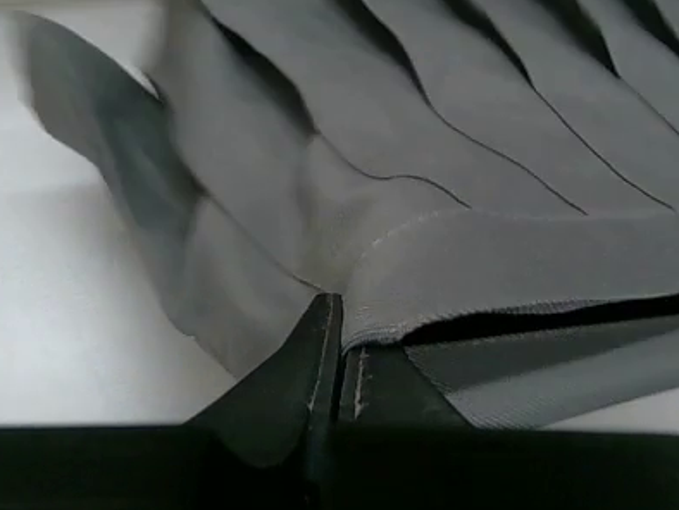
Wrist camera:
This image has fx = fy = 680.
Camera-to-spot at (9,112) range (metres)?
Answer:
Around 0.497 m
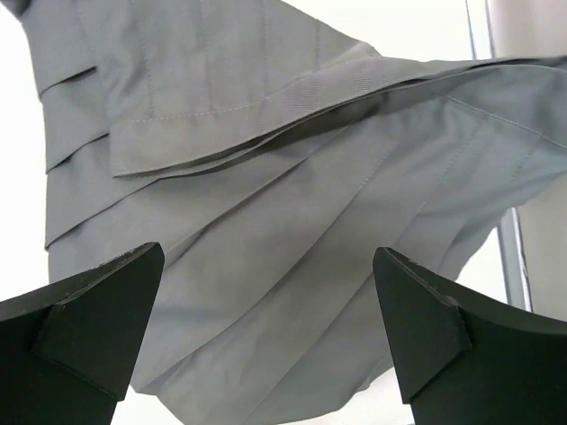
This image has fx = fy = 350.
Camera-to-spot at (379,103) range (metres)?
Answer:
Around 0.269 m
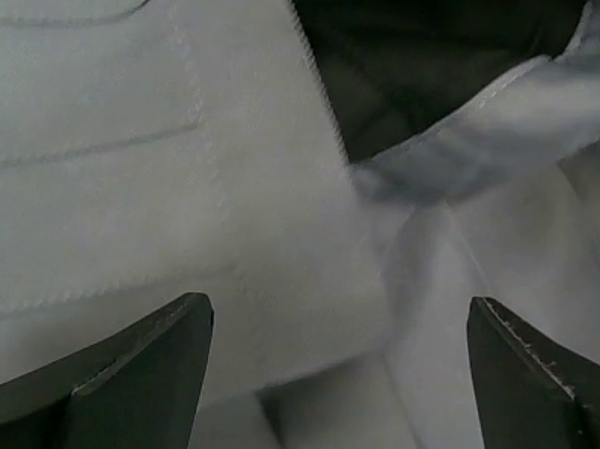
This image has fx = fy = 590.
Camera-to-spot at (187,369) range (metres)?
Answer:
Around 0.136 m
